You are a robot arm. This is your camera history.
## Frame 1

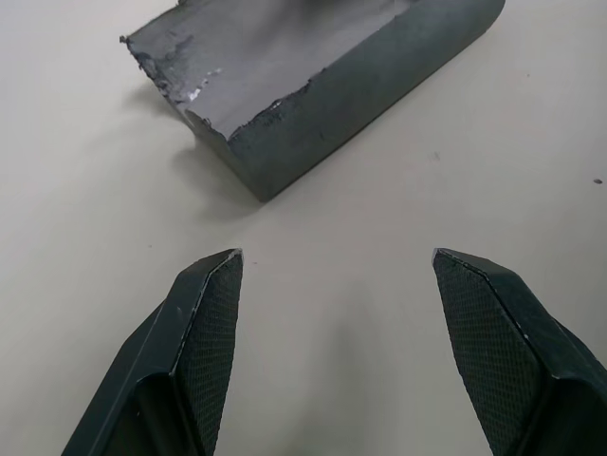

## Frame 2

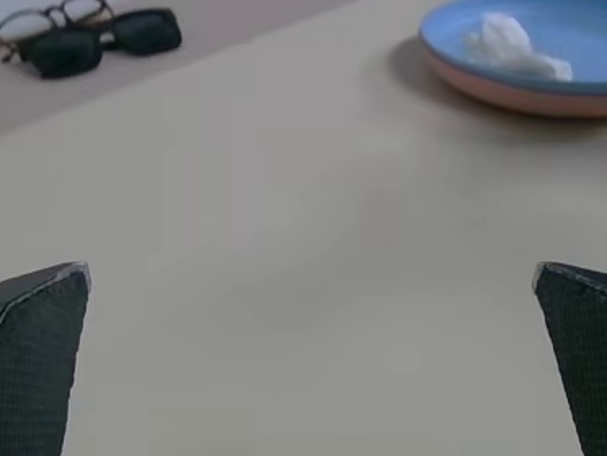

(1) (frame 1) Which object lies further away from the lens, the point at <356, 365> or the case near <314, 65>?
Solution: the case near <314, 65>
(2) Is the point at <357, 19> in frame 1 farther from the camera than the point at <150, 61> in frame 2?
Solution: no
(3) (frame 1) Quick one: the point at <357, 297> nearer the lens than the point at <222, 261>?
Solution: no
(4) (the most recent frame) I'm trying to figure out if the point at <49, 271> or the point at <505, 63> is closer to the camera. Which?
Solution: the point at <49, 271>
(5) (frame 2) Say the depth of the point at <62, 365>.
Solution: 8.8 cm
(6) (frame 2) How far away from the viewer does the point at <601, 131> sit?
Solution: 42.4 cm
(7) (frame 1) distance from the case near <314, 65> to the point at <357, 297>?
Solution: 9.6 cm
